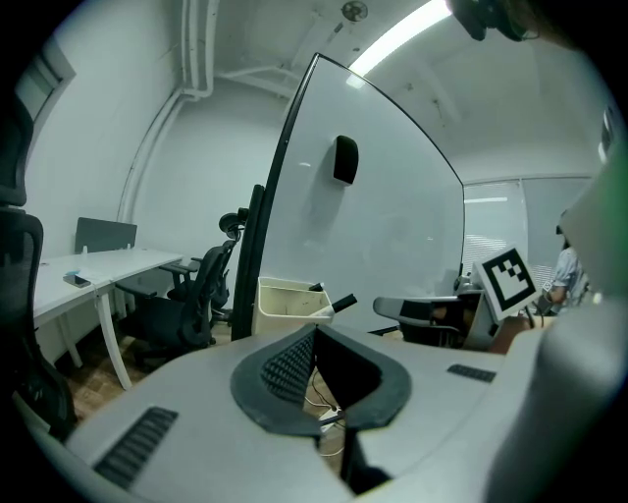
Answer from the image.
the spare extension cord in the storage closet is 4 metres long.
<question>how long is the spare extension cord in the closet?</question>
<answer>it's 4 metres long.</answer>
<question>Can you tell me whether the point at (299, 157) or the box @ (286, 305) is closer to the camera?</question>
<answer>The box @ (286, 305)</answer>
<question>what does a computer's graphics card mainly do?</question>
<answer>it handles rendering images and video so they can be shown on a display.</answer>
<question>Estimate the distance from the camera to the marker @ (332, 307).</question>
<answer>About 222mm</answer>
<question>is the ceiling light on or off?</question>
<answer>on</answer>
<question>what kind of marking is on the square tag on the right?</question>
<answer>it has a blocky black and white pattern, like a fiducial marker.</answer>
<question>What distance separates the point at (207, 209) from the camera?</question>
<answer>About 1524mm</answer>
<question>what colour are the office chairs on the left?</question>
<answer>black</answer>
